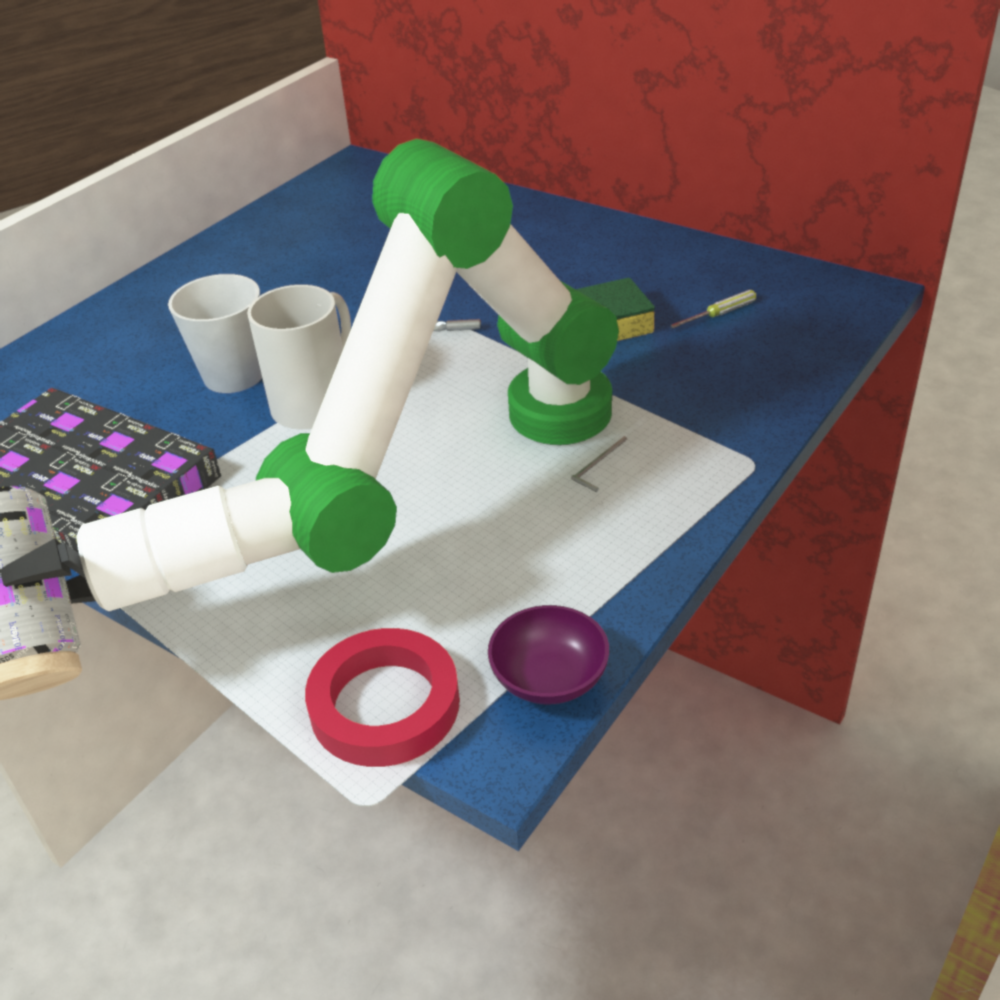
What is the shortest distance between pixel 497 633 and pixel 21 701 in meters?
0.890

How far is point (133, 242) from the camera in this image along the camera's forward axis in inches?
54.42

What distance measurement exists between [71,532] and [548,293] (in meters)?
0.459

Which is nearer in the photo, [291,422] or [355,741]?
[355,741]

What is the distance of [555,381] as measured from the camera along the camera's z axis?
105.4 cm

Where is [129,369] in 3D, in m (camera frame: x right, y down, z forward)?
(-0.401, -0.141, 1.229)

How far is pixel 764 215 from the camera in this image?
4.353 feet

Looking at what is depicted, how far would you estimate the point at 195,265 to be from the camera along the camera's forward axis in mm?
1398

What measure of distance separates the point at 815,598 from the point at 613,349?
73.8 cm

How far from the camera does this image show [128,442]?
106.7 cm

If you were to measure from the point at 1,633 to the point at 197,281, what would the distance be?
0.501 metres

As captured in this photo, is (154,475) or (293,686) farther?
(154,475)

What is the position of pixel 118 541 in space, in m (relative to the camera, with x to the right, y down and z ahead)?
(-0.275, 0.030, 0.817)

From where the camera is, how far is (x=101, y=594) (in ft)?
2.683

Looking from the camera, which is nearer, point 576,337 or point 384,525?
point 384,525

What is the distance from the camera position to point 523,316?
38.70 inches

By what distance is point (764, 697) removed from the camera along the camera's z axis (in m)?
1.810
